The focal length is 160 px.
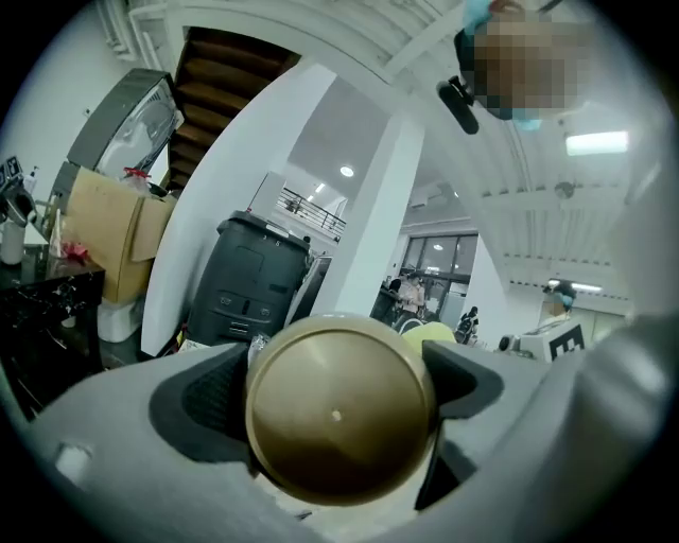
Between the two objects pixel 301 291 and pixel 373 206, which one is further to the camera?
pixel 301 291

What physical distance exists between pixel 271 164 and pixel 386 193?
5.940 ft

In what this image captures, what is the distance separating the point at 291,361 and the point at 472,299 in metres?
5.593

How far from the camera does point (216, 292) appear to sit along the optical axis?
729 millimetres

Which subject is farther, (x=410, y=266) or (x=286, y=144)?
(x=410, y=266)

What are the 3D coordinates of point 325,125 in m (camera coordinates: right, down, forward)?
(-0.308, -3.151, 2.843)

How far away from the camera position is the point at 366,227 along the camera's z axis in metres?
0.721

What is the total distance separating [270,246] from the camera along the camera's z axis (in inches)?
33.39

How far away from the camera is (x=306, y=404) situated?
69 millimetres

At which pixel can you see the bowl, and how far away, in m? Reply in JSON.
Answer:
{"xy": [340, 408], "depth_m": 0.070}

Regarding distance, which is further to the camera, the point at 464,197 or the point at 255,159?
the point at 464,197

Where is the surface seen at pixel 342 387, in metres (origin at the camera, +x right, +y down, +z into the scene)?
(0.002, 0.064, 0.074)

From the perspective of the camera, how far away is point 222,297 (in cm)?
74.3

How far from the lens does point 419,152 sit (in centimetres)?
88.0

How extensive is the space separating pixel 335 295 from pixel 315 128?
4092 mm

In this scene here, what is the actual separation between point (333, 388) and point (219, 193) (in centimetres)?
114.6

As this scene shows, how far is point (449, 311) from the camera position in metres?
4.597

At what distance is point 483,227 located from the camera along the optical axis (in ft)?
6.269
